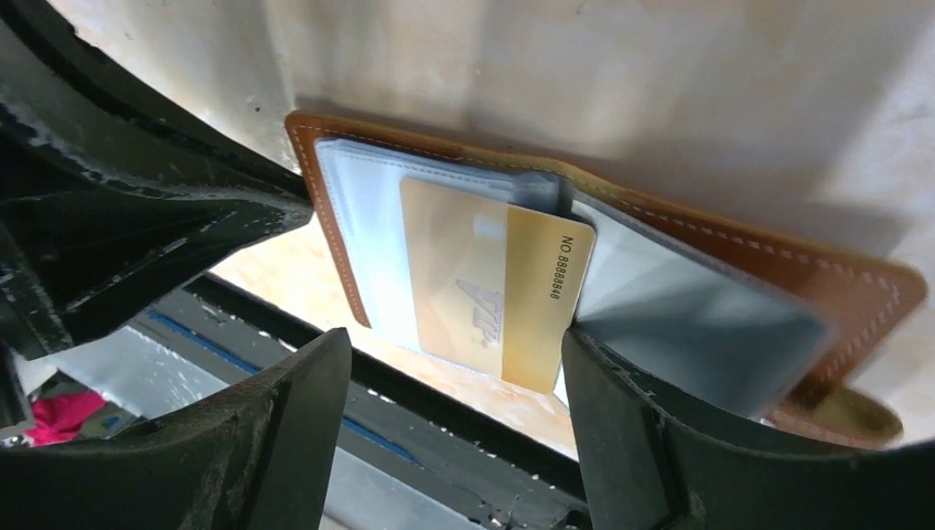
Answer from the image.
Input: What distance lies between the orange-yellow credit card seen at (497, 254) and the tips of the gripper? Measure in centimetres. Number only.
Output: 3.2
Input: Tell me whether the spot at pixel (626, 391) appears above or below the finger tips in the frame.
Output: below
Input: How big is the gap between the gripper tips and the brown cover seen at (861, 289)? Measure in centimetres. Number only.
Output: 10.2
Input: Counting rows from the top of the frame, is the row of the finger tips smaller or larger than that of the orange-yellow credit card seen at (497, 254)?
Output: larger
